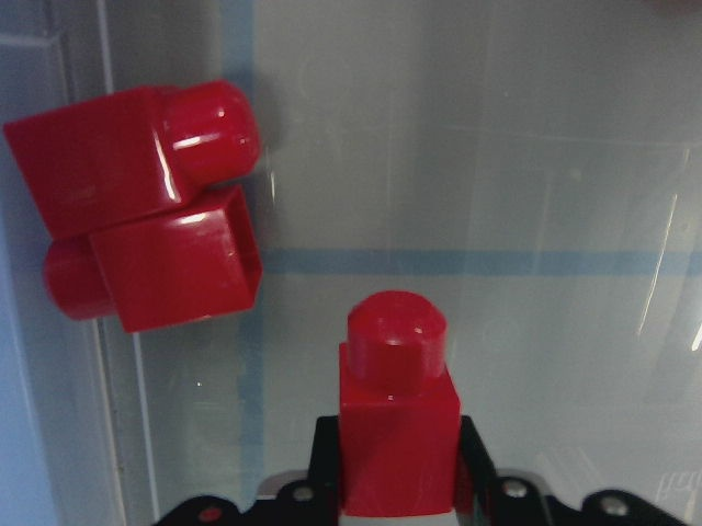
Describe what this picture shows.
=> A black gripper holds a red block with a rounded knob above a translucent surface marked with blue lines, while two similar red blocks lie together at the left.
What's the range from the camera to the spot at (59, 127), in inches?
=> 5.4 inches
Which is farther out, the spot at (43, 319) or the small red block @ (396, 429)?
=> The spot at (43, 319)
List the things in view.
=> Three red blocks, black gripper, blue lines, translucent surface
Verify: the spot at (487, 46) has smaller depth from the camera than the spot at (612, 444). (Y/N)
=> Y
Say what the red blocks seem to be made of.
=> They seem to be made of shiny plastic.
